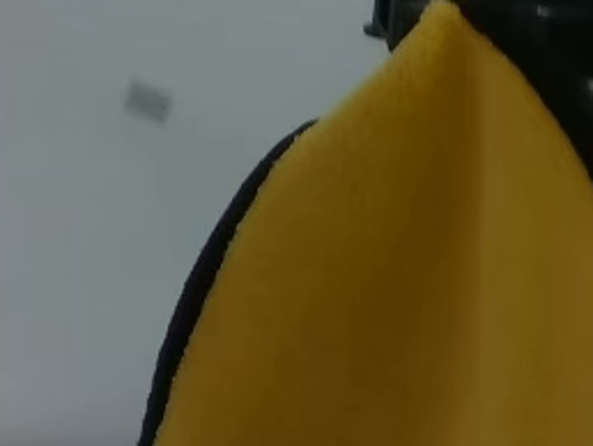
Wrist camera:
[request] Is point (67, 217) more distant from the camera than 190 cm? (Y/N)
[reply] N
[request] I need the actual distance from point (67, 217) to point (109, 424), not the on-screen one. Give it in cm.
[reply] about 13.2 cm
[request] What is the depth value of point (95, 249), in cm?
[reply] about 82.8 cm
